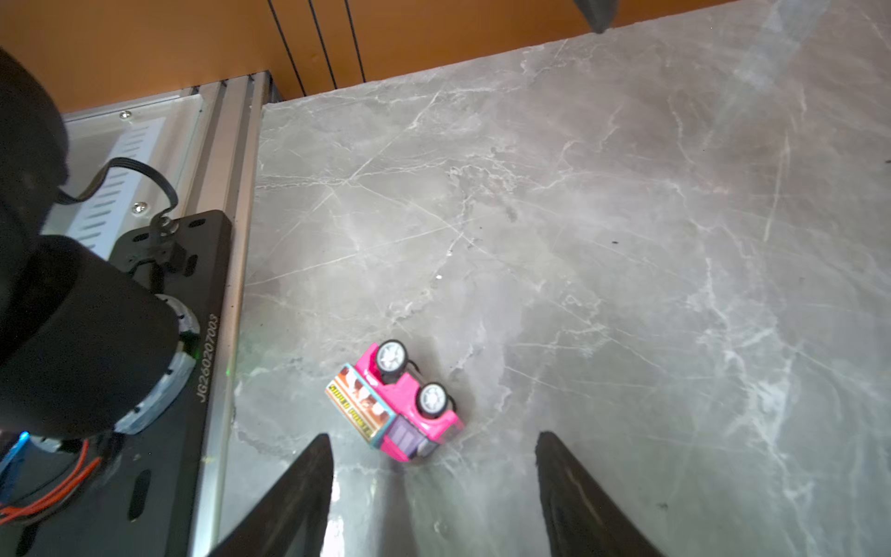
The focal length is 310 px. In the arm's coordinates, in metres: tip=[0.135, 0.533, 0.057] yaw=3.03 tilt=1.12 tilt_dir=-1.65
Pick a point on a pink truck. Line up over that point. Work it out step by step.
Pink truck: at (400, 411)
Where the gripper would land: (439, 466)
Offset right in the image ≈ -0.011 m
Offset up in the image ≈ 0.013 m
Image right, in the arm's axes = (cos(yaw), sin(yaw)) = (cos(3.03), sin(3.03)) = (-0.994, 0.111)
Image up, in the arm's axes = (-sin(yaw), cos(yaw)) = (-0.111, -0.994)
Move = offset right · image right + offset up · image up = -0.011 · (-0.994, 0.111) + 0.013 · (-0.111, -0.994) = (0.009, -0.014) m
Target = tip + move = (0.135, 0.533) + (0.009, -0.014) = (0.144, 0.519) m
Distance to move = √(0.009² + (-0.014)²) = 0.017 m
Lined up already (within 0.02 m)? 0.017 < 0.02, so yes
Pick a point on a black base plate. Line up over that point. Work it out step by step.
Black base plate: at (94, 528)
Where the gripper would land: (439, 466)
Offset right in the image ≈ -0.131 m
Offset up in the image ≈ -0.018 m
Image right, in the arm's axes = (cos(yaw), sin(yaw)) = (cos(3.03), sin(3.03)) = (-0.994, 0.111)
Image up, in the arm's axes = (-sin(yaw), cos(yaw)) = (-0.111, -0.994)
Move = offset right · image right + offset up · image up = -0.131 · (-0.994, 0.111) + (-0.018) · (-0.111, -0.994) = (0.132, 0.003) m
Target = tip + move = (0.135, 0.533) + (0.132, 0.003) = (0.267, 0.536) m
Distance to move = √(0.132² + 0.003²) = 0.132 m
Lined up already (within 0.02 m)? 0.132 ≥ 0.02, so no
